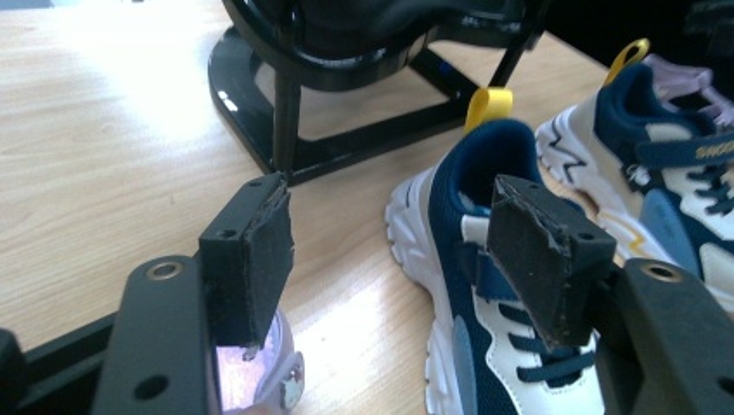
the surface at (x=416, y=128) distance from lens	34.6cm
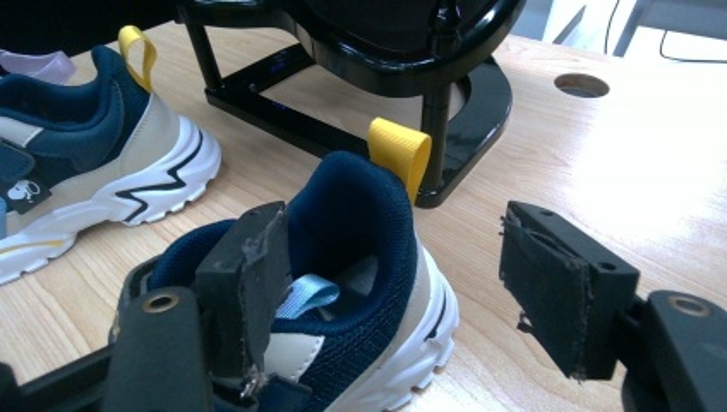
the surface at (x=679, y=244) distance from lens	22.9cm
